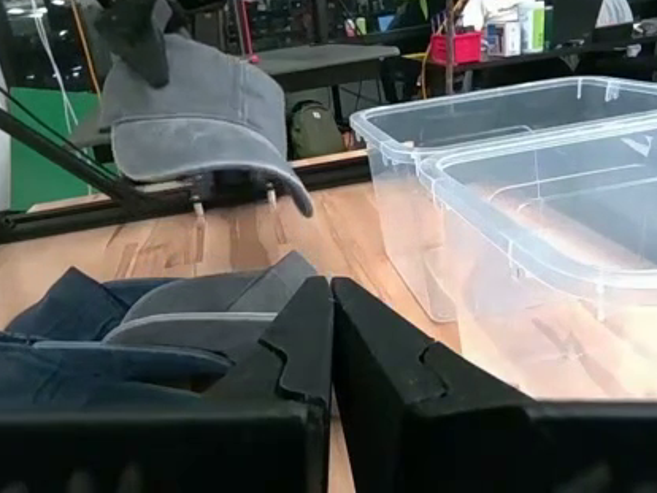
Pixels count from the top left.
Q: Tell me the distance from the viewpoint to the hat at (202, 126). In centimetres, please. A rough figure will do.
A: Approximately 38 centimetres.
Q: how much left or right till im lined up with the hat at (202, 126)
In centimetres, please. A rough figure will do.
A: Best guess: 8 centimetres left.
